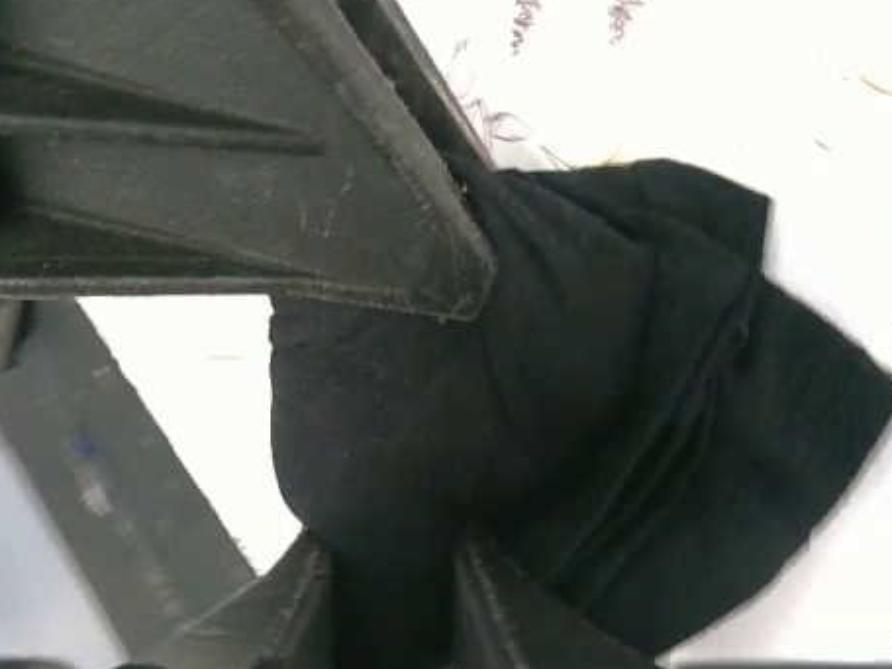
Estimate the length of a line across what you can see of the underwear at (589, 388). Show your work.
Real size ≈ 8.8 cm
Endpoints: (288, 504), (804, 306)
Size in pixels = √((804 − 288)² + (504 − 306)²) = 553 px
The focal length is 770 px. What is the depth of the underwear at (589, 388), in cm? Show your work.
Depth = focal length × real size ÷ size in pixels = 770 × 8.8 ÷ 553 = 12.3 cm
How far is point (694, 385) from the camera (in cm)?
11.6
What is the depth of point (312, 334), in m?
0.125
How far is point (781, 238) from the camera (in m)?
0.114
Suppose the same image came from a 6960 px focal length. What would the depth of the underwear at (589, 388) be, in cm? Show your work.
Depth = focal length × real size ÷ size in pixels = 6960 × 8.8 ÷ 553 = 110.8 cm
